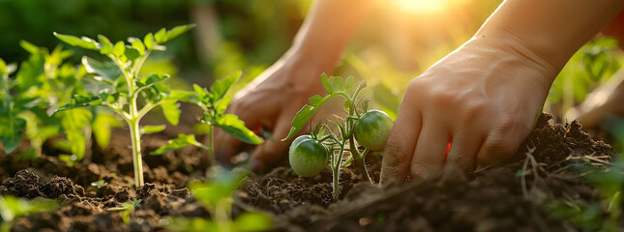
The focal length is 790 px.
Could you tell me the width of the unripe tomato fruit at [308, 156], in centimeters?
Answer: about 3.1 centimeters
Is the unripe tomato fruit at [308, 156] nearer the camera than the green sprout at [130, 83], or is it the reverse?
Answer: the unripe tomato fruit
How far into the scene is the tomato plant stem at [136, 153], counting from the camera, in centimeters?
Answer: about 70.4 centimeters
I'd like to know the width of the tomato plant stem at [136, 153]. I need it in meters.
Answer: about 0.007 meters
